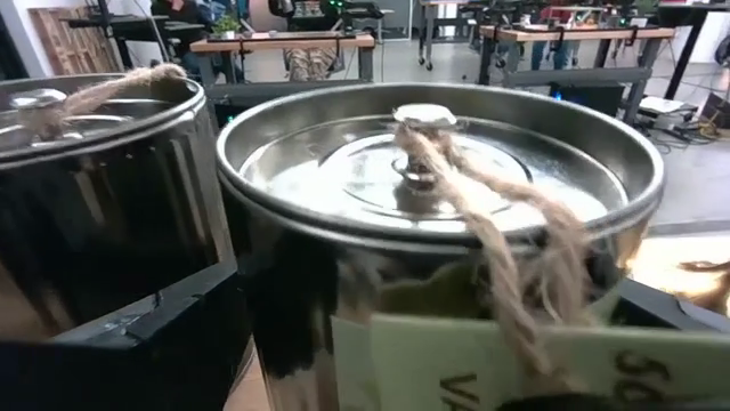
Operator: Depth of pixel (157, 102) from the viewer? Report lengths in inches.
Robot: Its depth is about 4.2 inches.
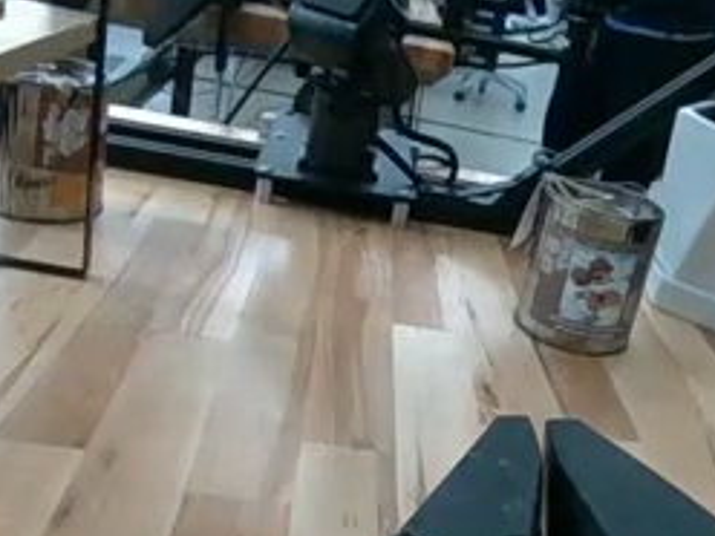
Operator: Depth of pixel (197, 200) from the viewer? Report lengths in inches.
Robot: Its depth is about 28.9 inches.
